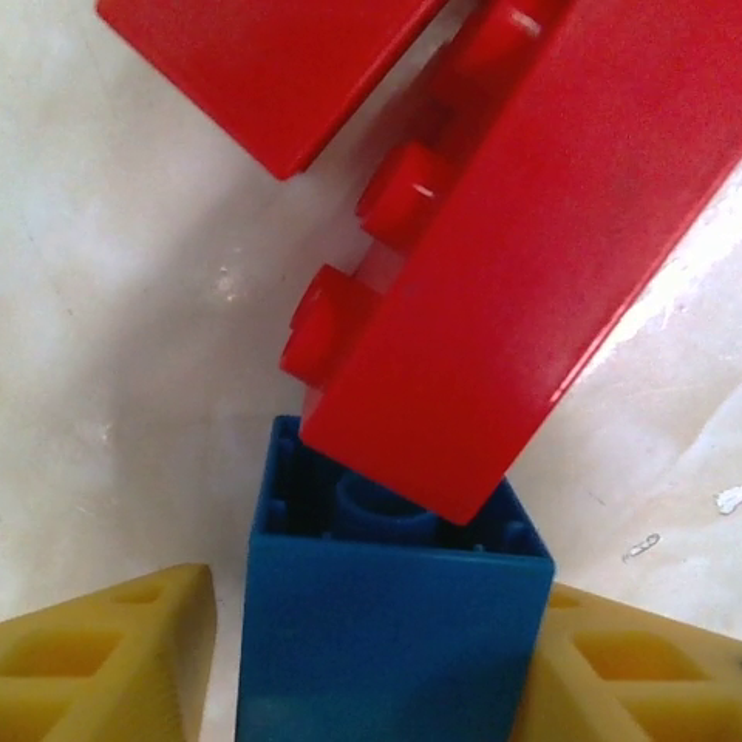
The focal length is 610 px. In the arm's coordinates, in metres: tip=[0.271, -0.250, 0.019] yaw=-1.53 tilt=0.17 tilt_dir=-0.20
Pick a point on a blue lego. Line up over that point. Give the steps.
Blue lego: pixel (391, 619)
Going straight down, the gripper lands at: (347, 598)
Error right in the picture ≈ 0.004 m
Error up in the picture ≈ 0.017 m (as if seen from straight overhead; perspective puts the point's pixel below the landing spot)
Picture right, in the arm's axes = (cos(yaw), sin(yaw)) = (cos(-1.53), sin(-1.53)) = (0.041, -0.999)
Picture up, in the arm's axes = (-sin(yaw), cos(yaw)) = (0.999, 0.041)
Move = error right · picture right + error up · picture up = 0.004 · (0.041, -0.999) + 0.017 · (0.999, 0.041) = (0.017, -0.003) m
Target = tip + move = (0.271, -0.250) + (0.017, -0.003) = (0.288, -0.253) m
Length of the move = √(0.017² + (-0.003)²) = 0.017 m
Already lined up (within 0.02 m)? 0.017 < 0.02, so yes
